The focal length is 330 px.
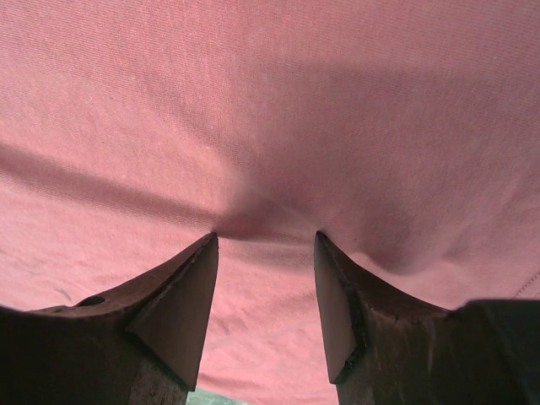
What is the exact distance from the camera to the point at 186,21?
3.86 inches

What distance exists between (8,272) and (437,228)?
0.283 m

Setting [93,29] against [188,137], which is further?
[188,137]

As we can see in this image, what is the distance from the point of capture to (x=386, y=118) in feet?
0.346

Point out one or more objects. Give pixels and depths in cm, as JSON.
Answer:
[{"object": "cloth", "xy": [278, 110], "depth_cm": 11.1}]

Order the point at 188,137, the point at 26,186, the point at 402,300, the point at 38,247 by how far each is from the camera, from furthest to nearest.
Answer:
the point at 38,247, the point at 26,186, the point at 188,137, the point at 402,300

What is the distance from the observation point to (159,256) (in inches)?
7.24

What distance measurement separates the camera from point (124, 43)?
0.349 feet

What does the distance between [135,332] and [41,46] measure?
0.351ft

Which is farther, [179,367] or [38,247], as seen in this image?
[38,247]

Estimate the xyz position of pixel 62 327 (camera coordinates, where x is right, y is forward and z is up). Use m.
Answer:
(-0.029, 0.045, -0.017)

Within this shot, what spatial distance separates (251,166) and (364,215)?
0.049 meters

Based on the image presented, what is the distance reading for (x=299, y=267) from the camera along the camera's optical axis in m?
0.165

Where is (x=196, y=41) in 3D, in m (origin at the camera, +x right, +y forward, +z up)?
(-0.025, 0.102, 0.049)

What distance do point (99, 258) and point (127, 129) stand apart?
0.105 m

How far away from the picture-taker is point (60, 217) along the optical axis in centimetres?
17.8

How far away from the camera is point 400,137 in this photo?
0.109 meters

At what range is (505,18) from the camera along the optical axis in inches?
3.23
